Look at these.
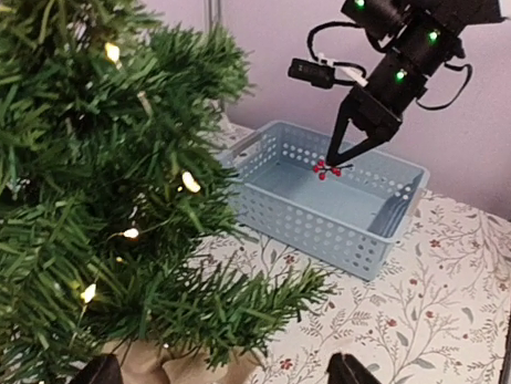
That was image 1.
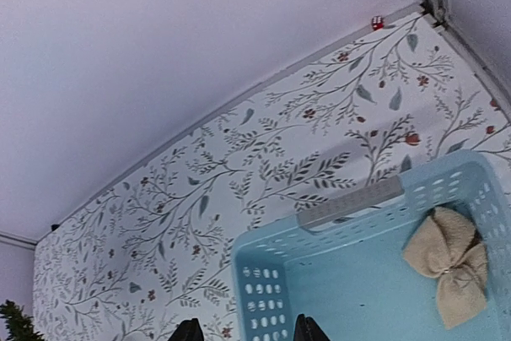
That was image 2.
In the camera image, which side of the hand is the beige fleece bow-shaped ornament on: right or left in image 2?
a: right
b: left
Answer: a
